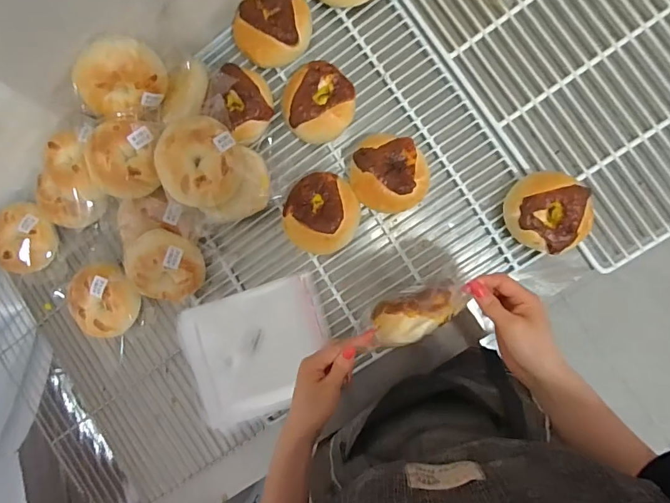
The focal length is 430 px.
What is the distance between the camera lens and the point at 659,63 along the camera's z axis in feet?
1.985

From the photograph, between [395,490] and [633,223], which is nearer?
[395,490]

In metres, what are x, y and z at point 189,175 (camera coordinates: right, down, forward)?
(-0.185, -0.094, 0.545)

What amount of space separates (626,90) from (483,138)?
0.188 m

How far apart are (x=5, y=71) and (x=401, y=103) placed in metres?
0.491

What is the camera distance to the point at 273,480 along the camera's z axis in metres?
0.416

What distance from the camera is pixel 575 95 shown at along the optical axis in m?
0.621

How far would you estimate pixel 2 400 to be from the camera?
2.771ft

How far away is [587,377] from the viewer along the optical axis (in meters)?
1.261

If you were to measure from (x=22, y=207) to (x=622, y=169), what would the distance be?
0.852m

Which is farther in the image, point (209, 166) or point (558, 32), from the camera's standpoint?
point (558, 32)

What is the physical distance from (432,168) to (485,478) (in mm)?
417

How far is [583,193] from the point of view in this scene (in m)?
0.558

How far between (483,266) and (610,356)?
0.864 m

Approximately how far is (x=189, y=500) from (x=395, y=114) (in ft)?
2.130

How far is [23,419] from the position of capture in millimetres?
817

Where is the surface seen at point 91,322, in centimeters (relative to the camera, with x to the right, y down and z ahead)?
(-35.7, 10.5, 61.0)

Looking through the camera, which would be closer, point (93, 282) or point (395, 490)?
point (395, 490)

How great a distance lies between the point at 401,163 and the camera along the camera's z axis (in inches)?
23.02

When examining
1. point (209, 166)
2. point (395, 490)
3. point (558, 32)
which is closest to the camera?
point (395, 490)

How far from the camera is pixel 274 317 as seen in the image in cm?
62.5

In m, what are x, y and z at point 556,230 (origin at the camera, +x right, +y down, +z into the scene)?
(0.272, -0.024, 0.556)

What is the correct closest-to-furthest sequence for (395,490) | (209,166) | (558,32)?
1. (395,490)
2. (209,166)
3. (558,32)
